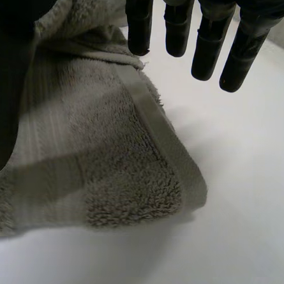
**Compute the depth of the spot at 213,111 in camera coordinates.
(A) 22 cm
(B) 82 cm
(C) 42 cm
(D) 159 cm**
C

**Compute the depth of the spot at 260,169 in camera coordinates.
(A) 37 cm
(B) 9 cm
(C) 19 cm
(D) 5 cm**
A

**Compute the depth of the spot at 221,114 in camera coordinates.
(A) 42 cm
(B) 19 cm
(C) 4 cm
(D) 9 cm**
A

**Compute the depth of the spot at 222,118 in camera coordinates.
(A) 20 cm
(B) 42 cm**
B

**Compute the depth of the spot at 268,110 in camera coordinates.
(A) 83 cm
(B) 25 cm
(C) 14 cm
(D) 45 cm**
D

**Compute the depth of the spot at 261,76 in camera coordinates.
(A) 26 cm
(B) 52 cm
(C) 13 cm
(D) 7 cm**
B

